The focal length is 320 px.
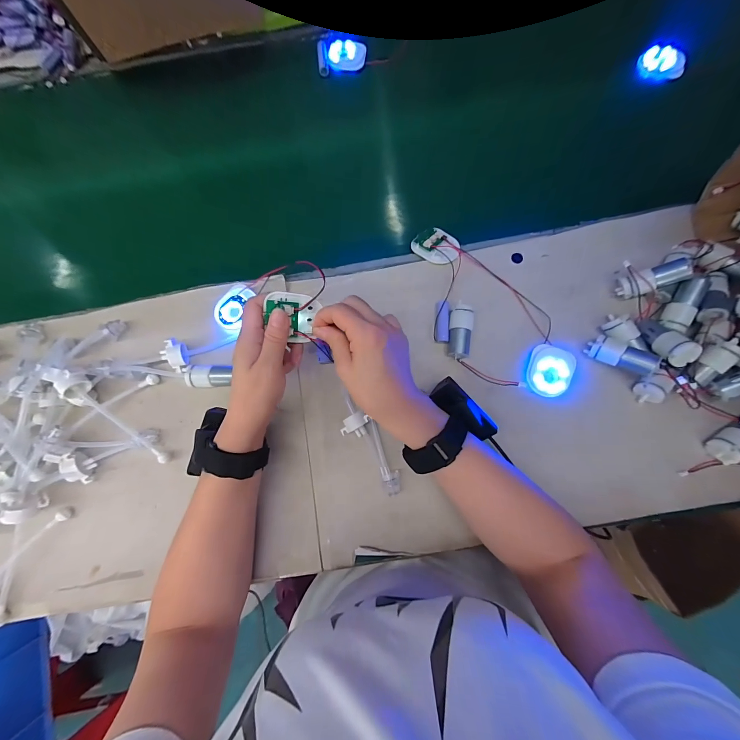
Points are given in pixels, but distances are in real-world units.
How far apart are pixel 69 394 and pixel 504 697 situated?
460mm

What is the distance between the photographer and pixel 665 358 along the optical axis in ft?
1.061

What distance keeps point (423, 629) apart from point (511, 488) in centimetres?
13.8

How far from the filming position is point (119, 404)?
379 millimetres

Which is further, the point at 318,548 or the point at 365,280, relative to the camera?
the point at 365,280

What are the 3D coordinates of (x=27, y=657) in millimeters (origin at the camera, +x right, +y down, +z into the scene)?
(-599, 502, 553)

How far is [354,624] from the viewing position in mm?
224

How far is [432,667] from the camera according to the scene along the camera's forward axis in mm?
189

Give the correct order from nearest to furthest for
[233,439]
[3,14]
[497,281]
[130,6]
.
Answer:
[233,439] < [497,281] < [130,6] < [3,14]

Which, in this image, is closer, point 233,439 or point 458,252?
point 233,439

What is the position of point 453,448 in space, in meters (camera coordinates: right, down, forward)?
(0.071, 0.066, 0.270)

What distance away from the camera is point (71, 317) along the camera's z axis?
0.413 metres

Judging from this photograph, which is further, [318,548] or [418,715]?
[318,548]

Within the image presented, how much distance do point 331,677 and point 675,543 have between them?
1211 mm

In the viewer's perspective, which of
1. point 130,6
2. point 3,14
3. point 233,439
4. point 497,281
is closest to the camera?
point 233,439

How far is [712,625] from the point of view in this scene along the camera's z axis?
45.01 inches

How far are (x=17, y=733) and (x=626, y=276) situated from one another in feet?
3.702

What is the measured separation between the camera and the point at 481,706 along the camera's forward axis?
0.170 meters

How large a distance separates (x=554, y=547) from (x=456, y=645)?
0.123m

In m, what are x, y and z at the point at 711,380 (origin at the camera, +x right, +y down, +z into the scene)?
(0.355, 0.011, 0.329)

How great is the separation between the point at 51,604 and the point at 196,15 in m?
0.781

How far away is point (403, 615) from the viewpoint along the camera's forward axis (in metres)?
0.227

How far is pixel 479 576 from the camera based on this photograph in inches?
13.77
